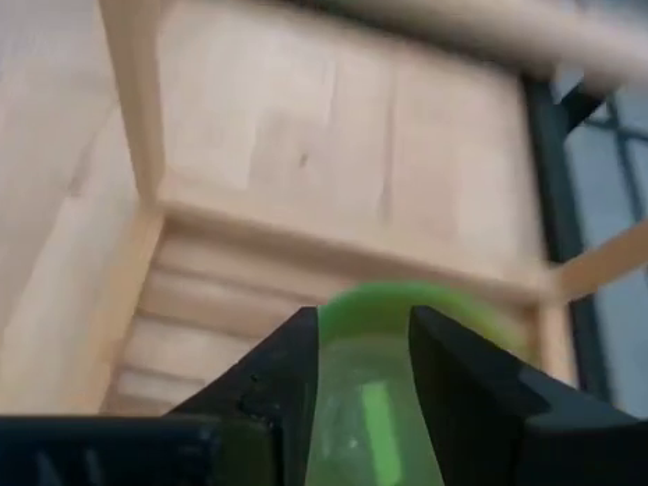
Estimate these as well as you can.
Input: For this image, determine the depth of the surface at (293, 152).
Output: Approx. 29.7 cm.
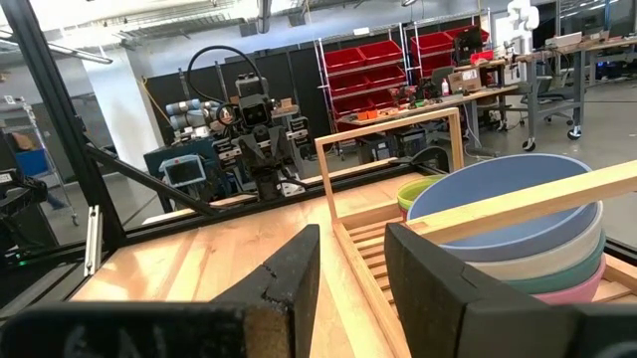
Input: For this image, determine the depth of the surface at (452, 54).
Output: Approx. 453.5 cm.
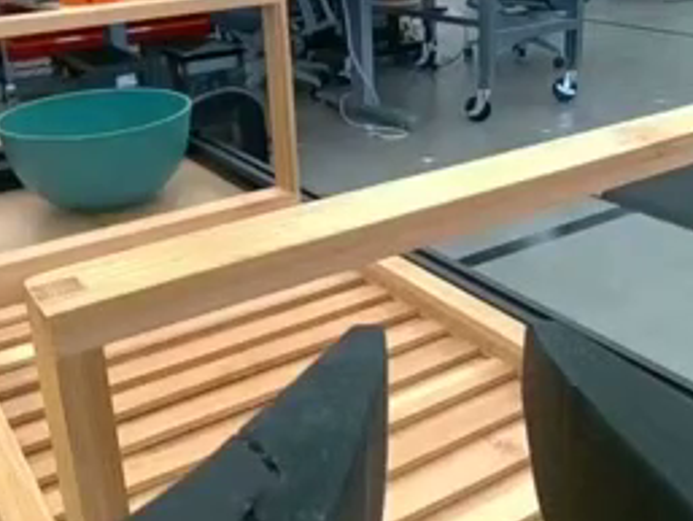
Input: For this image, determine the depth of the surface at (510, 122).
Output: Approx. 393.4 cm.
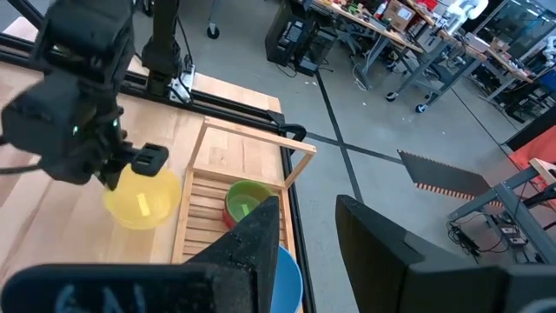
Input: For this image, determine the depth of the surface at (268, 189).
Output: Approx. 64.5 cm.
